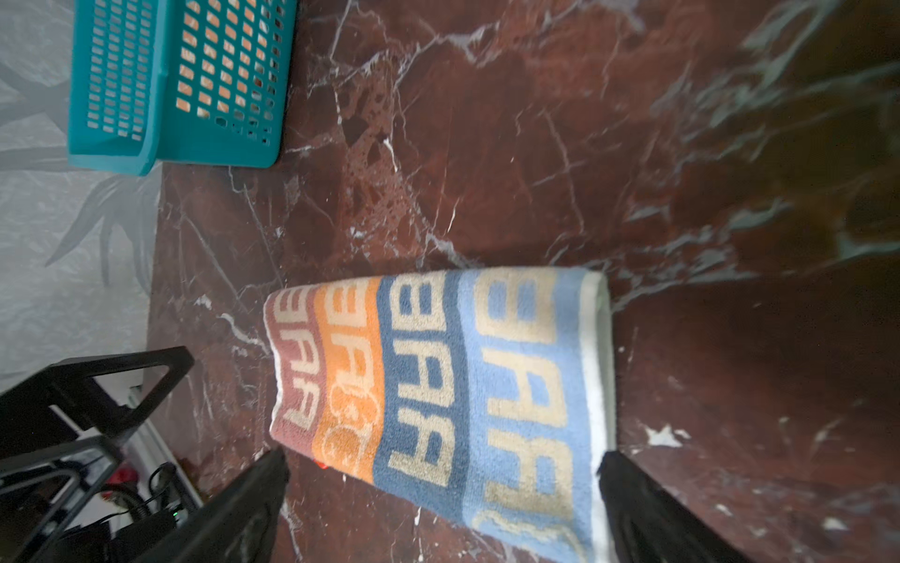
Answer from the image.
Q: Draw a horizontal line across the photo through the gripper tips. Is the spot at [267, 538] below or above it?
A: In the photo, the spot at [267, 538] is below the gripper tips.
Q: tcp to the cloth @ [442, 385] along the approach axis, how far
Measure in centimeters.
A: The cloth @ [442, 385]: 7.7 centimeters.
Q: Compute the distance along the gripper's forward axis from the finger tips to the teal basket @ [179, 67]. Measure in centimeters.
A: Close to 19.9 centimeters.
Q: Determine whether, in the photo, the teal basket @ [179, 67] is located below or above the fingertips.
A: In the photo, the teal basket @ [179, 67] is above the fingertips.
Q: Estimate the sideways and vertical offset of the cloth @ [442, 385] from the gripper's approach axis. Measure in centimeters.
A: To line the gripper up with the cloth @ [442, 385] in its own frame, it should move 0.4 centimeters to the right and 4.4 centimeters down.
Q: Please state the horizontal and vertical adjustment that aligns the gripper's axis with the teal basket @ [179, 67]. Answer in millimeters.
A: Move 176 millimeters to the left and 114 millimeters up.
